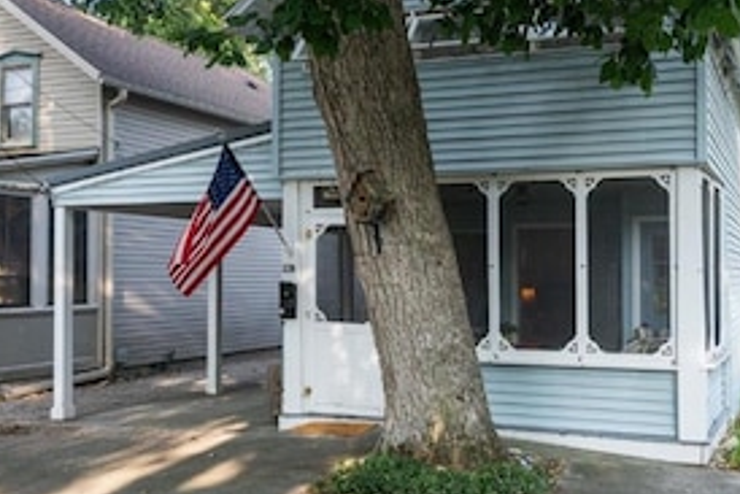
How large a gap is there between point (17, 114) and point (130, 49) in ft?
9.34

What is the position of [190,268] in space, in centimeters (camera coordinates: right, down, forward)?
(-174, 23, 927)

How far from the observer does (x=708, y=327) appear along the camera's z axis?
826 cm

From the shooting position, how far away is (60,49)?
1569cm

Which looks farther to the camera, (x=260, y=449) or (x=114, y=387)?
(x=114, y=387)

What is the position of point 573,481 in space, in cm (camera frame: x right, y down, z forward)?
(168, 193, 712)

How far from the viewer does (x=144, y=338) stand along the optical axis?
16295 mm

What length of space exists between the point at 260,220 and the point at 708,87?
7121 millimetres

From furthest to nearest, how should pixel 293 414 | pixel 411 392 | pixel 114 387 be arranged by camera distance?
pixel 114 387 > pixel 293 414 > pixel 411 392

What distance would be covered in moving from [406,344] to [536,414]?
234 cm

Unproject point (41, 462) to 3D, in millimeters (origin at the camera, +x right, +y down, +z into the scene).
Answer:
(-2905, 1966, 8496)

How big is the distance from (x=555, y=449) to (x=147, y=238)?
33.7 feet

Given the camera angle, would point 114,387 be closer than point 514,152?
No

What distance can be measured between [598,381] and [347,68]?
3.74 m

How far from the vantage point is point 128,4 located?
1130 cm

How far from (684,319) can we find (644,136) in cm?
170

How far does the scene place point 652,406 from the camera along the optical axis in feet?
26.0

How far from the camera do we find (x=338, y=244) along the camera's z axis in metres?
10.1

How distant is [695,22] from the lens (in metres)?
5.18

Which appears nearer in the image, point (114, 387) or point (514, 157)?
point (514, 157)

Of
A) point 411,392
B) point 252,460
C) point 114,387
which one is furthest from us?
point 114,387

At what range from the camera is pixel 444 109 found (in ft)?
29.6

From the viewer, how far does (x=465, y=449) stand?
22.1 ft
